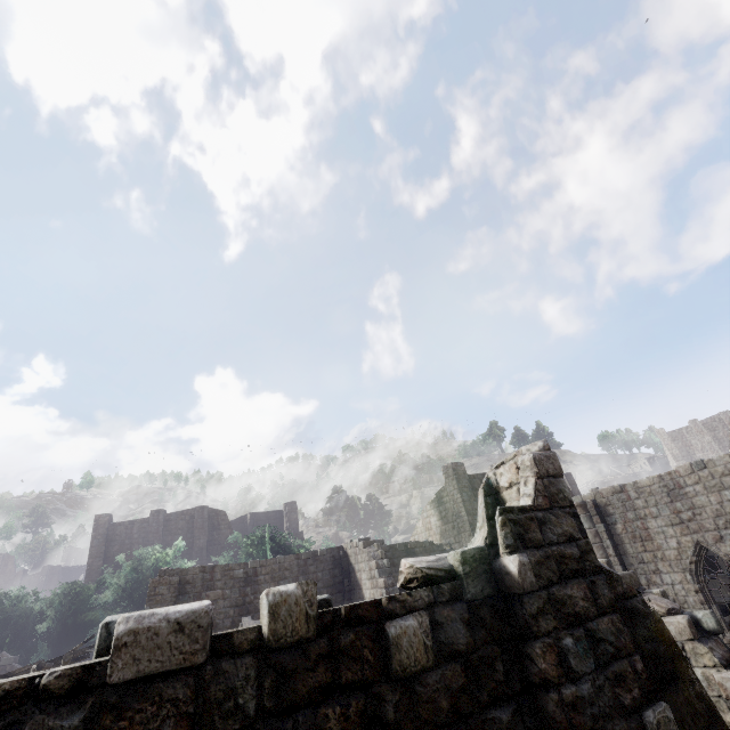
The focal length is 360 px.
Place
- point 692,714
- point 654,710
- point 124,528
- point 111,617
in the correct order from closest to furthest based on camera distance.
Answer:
point 111,617 < point 654,710 < point 692,714 < point 124,528

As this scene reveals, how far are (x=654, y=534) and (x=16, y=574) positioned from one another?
10831 centimetres

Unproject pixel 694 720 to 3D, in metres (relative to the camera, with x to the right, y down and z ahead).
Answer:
(3.48, 3.75, 3.86)

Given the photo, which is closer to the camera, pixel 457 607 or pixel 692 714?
pixel 457 607

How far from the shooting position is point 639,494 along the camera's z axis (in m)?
16.5

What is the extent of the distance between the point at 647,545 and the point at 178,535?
3989 centimetres

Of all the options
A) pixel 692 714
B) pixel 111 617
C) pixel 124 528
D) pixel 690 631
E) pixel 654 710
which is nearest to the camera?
pixel 111 617

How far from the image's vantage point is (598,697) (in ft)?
10.9

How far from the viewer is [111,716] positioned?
7.50 feet

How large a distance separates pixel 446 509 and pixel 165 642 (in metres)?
29.2

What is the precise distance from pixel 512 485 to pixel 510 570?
1.59 m

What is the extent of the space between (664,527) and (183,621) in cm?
1980

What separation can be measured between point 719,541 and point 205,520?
40.7 metres

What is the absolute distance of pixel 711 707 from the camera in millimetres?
4020

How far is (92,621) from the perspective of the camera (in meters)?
26.1

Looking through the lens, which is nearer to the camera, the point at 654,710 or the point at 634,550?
the point at 654,710

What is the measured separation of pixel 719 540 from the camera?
13.9m

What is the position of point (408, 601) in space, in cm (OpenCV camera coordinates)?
(41, 219, 338)

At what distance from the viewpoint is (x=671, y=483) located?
15.5 meters

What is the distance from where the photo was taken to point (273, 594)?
289 centimetres

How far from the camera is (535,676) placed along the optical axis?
3367 mm

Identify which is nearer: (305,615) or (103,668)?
(103,668)

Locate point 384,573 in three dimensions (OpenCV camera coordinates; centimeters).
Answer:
(98, 1026, 1798)
